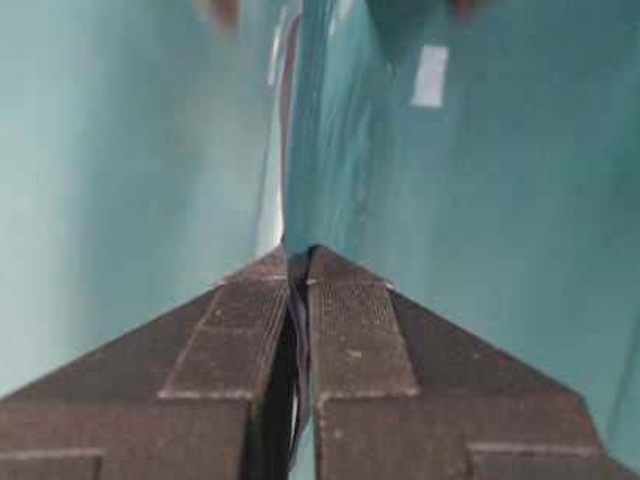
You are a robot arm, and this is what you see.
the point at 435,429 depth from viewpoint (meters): 0.08
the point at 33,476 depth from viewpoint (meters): 0.08
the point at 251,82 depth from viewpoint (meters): 0.30
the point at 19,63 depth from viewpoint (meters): 0.29
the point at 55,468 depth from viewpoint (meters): 0.08
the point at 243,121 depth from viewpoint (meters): 0.31
